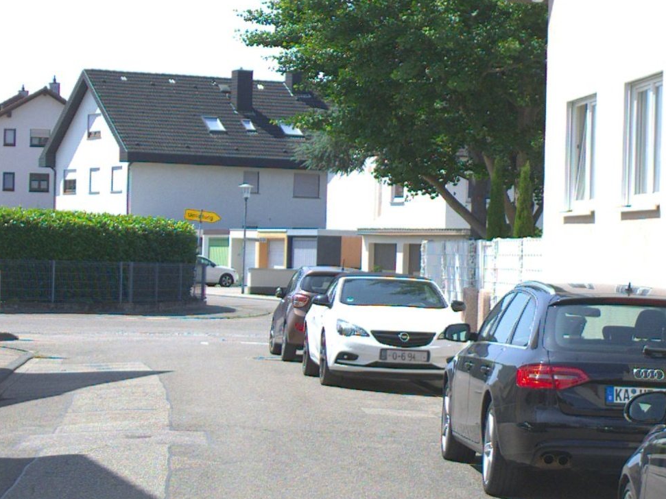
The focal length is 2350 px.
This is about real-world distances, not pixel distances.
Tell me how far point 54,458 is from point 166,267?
4387 centimetres

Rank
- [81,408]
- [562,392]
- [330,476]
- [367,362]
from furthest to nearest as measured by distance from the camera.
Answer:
[367,362] > [81,408] > [330,476] > [562,392]

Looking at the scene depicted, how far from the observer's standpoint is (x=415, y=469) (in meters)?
17.3

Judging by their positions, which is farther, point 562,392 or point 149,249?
point 149,249

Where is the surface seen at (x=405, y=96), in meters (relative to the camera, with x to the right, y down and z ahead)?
(1.26, -2.66, 41.24)

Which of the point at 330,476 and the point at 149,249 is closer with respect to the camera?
the point at 330,476

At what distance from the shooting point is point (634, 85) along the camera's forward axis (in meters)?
25.7

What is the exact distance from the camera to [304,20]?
4240 centimetres

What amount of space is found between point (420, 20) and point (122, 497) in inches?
970

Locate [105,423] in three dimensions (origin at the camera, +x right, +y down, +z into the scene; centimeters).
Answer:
(-214, 162, 2203)

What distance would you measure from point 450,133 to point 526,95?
11.1ft

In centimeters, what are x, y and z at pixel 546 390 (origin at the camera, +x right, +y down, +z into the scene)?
(133, 87, 1467)

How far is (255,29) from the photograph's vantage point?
138 ft

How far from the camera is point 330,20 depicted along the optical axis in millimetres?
38390

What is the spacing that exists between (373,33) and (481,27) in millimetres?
1804

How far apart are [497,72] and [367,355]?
10.5m

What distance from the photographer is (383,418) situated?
914 inches

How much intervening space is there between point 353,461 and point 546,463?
3.10 m

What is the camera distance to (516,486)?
15257 millimetres

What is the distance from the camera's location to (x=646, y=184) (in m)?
25.1

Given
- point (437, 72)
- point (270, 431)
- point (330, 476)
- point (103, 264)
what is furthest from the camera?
point (103, 264)

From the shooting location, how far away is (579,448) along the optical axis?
1474 centimetres

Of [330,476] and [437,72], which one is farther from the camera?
[437,72]
